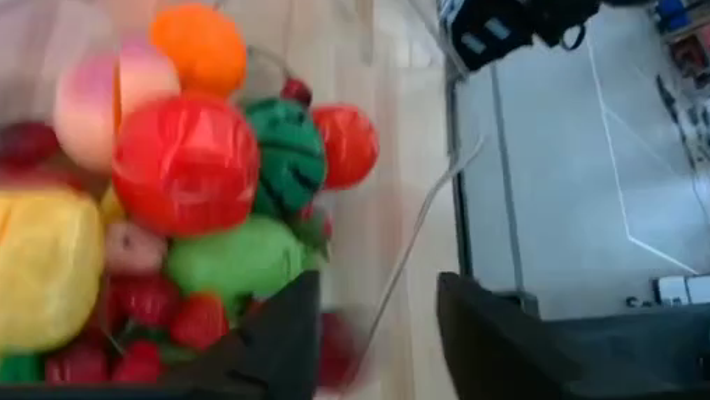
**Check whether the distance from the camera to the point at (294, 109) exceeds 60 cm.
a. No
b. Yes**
a.

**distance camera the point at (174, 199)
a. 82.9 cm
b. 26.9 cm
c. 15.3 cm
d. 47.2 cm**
c.

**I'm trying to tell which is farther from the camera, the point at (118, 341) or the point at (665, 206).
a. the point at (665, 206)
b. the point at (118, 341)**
a.

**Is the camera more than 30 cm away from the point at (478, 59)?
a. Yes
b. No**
a.

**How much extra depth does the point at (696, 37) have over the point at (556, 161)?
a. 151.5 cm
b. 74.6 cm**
a.

